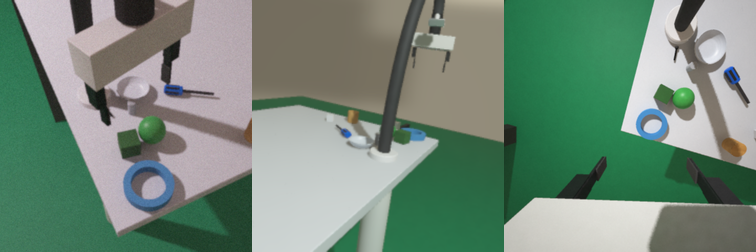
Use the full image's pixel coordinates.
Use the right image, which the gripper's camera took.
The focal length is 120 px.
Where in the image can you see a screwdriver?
(734, 79)

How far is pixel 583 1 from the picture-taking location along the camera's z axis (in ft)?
3.771

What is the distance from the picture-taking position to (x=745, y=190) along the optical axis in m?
1.387

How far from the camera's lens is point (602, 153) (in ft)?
5.020

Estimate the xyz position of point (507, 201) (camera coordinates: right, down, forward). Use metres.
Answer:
(-1.771, 1.110, 1.952)

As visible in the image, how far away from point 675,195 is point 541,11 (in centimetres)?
246.8

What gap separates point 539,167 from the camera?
5.617ft

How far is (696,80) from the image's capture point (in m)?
0.378

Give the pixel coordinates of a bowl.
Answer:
[711, 46]

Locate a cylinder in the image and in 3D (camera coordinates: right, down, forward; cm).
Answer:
(692, 66), at (18.2, -17.1, 33.4)

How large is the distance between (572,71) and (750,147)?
1.517m

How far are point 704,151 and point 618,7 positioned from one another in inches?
55.50

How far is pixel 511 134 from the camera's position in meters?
1.555

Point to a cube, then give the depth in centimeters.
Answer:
(663, 94), 36.1 centimeters

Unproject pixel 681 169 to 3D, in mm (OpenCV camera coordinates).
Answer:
(642, 535, 1436)

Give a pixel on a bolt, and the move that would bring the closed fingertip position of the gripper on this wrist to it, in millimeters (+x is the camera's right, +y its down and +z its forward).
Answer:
(676, 48), offset (121, -285, 193)

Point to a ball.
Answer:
(683, 98)

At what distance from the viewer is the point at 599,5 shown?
1.137 m

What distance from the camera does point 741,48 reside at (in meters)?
0.337

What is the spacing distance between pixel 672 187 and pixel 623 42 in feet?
5.736
